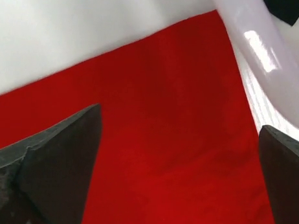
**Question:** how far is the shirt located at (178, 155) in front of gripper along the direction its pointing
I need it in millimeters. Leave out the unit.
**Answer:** 20

